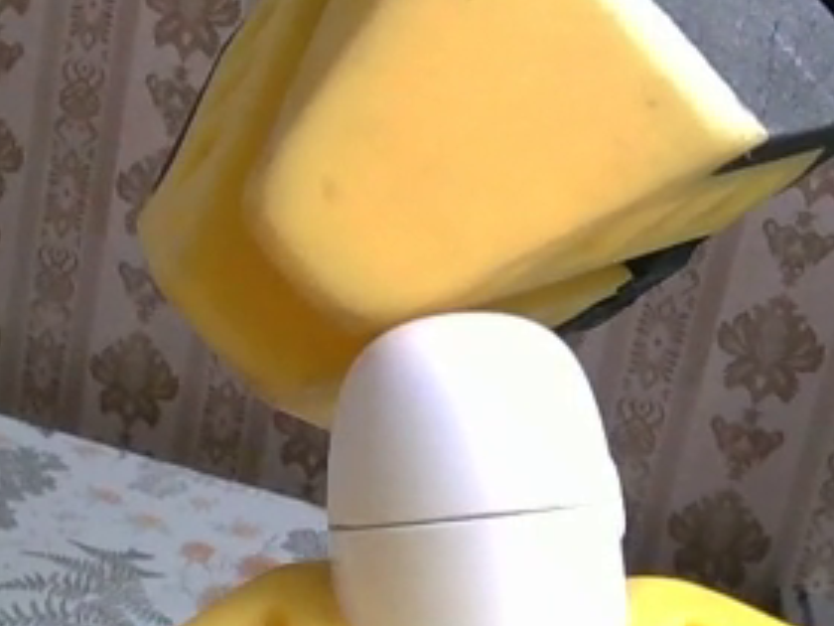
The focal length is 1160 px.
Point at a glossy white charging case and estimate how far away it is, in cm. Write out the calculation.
Position in the image: (475, 603)
Edge pixels: (347, 625), (624, 616)
Size in the image = sqrt((624 - 347)^2 + (625 - 616)^2) = 277 px
Physical size: about 1.8 cm
Depth = focal length * physical size / size in the image = 1160 * 1.8 / 277 = 7.5 cm
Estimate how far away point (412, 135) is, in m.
0.090
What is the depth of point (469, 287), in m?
0.091
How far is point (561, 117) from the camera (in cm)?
9.1
